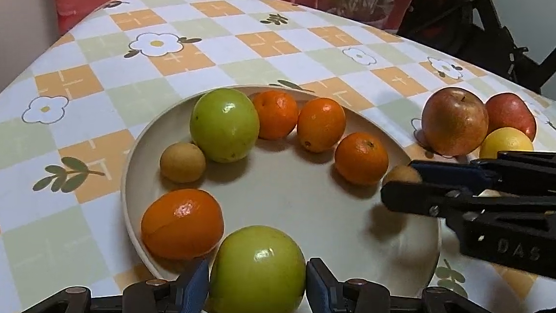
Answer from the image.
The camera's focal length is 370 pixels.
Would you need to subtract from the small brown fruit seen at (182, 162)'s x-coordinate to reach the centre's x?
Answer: No
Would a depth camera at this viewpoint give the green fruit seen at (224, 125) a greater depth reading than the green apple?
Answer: Yes
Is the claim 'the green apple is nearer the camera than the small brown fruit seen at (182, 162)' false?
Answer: No
